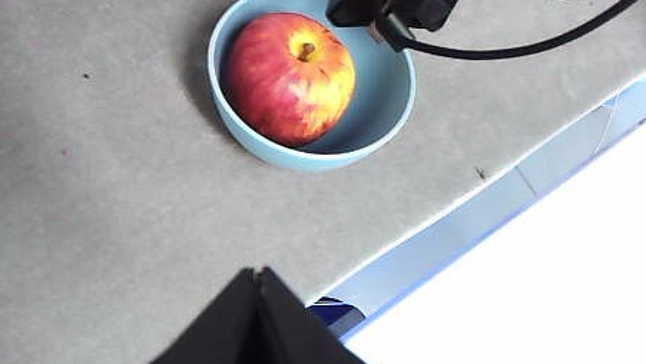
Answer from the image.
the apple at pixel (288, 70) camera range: 0.357 m
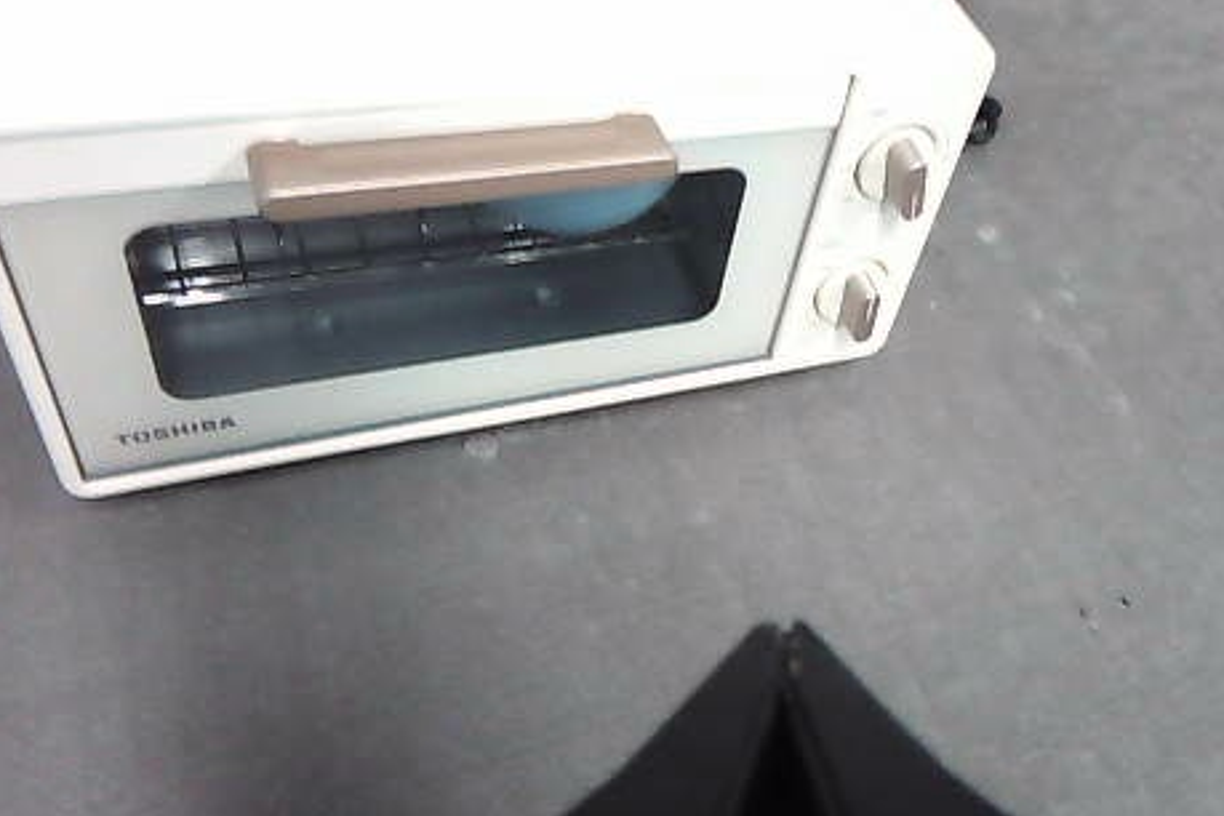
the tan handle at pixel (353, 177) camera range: 0.371 m
